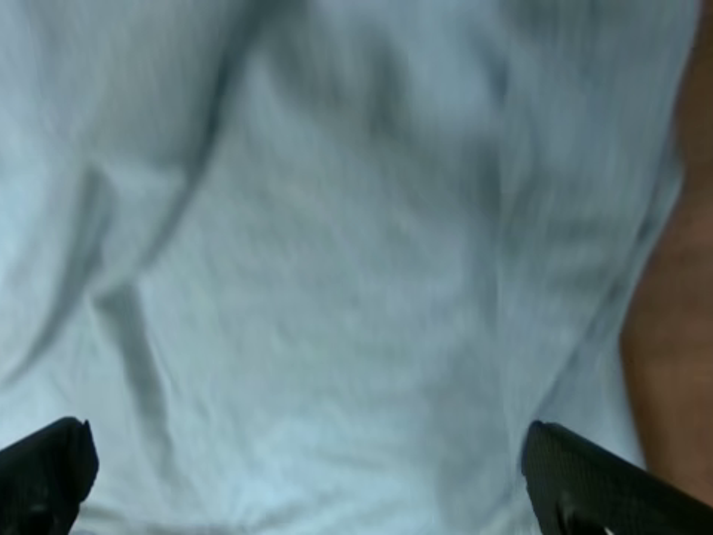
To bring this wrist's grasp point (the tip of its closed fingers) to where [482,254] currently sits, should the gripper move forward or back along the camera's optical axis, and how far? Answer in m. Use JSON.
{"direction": "forward", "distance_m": 0.035}

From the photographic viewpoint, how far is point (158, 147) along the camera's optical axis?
5.76 inches

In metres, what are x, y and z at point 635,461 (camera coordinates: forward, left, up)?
(0.147, -0.080, -0.056)

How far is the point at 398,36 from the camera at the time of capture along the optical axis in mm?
109

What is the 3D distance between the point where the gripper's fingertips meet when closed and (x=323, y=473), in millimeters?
121

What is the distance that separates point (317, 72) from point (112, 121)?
74mm

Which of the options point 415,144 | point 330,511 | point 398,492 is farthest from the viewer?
point 330,511

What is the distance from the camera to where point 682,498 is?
67 mm

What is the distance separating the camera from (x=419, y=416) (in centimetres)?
16.7

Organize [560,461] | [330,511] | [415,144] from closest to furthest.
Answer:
[560,461], [415,144], [330,511]

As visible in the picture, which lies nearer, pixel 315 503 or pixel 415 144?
pixel 415 144

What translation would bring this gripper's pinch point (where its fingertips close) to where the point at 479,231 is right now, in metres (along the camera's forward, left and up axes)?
(0.032, -0.041, 0.044)

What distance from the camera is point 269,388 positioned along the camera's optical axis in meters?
0.187

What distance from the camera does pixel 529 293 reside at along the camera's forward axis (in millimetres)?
131

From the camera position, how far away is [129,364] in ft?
0.702

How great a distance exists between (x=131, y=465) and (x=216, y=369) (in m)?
0.126

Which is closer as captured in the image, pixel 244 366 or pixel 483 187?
pixel 483 187

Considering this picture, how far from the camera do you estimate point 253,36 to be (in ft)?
0.391

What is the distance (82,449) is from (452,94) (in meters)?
0.108

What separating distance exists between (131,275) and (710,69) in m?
0.181

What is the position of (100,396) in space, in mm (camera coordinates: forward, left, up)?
(238, 133, -67)

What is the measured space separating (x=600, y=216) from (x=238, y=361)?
13.3 cm

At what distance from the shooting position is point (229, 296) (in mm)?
169

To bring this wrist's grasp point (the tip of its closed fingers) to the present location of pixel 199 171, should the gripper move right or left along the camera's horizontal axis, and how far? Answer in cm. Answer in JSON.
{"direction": "left", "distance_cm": 3.9}

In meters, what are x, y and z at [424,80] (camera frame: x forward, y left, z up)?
(0.112, -0.015, 0.043)

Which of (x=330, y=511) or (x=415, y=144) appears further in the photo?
(x=330, y=511)

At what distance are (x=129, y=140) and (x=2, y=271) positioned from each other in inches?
4.83
